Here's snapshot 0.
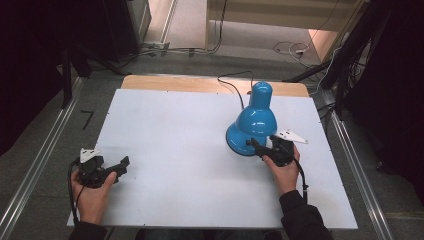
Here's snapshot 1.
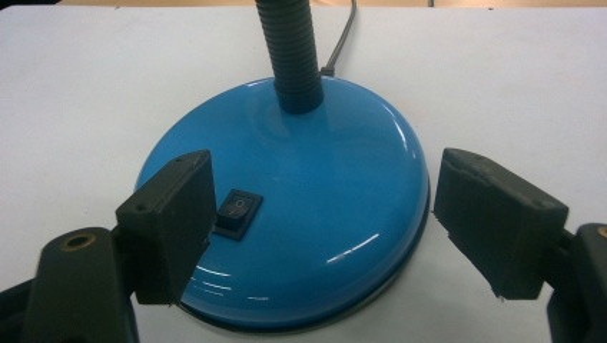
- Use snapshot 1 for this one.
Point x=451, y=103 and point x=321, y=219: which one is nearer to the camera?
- Of the two, point x=451, y=103 and point x=321, y=219, the one nearest the camera is point x=321, y=219.
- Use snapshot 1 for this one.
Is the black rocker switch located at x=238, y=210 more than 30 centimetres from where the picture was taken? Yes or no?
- no
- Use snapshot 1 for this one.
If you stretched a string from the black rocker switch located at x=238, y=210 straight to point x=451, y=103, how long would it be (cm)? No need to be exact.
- The distance from the black rocker switch located at x=238, y=210 to point x=451, y=103 is 14 centimetres.
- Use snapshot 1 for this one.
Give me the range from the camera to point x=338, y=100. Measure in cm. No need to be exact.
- Measured from the camera, point x=338, y=100 is 16 centimetres away.
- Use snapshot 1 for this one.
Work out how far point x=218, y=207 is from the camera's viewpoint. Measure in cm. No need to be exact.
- Point x=218, y=207 appears at a camera distance of 13 centimetres.
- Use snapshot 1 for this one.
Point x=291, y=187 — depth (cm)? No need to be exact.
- Seen from the camera, point x=291, y=187 lies at a depth of 13 centimetres.
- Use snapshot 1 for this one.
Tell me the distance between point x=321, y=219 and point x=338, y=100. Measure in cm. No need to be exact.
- distance from point x=321, y=219 to point x=338, y=100 is roughly 7 centimetres
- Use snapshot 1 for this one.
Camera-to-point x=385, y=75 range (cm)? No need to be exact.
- Point x=385, y=75 sits 21 centimetres from the camera.
